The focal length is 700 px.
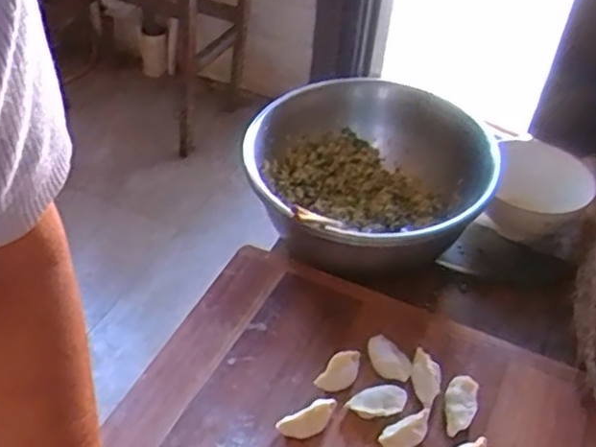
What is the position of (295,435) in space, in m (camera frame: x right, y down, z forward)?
(-0.002, 0.178, 0.584)

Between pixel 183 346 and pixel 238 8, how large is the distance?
144.5 centimetres

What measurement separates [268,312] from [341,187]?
230 millimetres

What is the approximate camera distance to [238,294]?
2.312 feet

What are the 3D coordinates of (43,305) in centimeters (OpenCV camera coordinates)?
(-12.8, 4.1, 34.9)

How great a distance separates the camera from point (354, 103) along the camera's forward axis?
85.1cm

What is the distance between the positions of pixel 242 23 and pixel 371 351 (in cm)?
146.8

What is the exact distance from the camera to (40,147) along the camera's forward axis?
0.31 metres

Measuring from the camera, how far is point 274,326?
675mm

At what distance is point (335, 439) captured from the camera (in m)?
0.59

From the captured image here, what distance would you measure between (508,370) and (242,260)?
0.29m

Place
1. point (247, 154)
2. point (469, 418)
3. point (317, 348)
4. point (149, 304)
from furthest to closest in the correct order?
point (149, 304)
point (247, 154)
point (317, 348)
point (469, 418)

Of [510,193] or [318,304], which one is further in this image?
[510,193]

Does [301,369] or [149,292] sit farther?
[149,292]

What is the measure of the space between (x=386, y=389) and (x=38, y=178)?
390 mm

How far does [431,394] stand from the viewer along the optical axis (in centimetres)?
61.3

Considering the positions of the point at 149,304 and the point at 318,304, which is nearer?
the point at 318,304

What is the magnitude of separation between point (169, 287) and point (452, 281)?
91.9 centimetres

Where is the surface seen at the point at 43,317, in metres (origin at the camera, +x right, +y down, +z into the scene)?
(-0.128, 0.048, 0.350)

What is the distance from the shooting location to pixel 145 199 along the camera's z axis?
173.0cm

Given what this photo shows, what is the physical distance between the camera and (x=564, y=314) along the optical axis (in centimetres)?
74.6

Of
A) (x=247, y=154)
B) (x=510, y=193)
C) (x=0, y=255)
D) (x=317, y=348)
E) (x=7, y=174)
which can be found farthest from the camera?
(x=510, y=193)

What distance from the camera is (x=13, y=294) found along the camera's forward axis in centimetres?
33.7
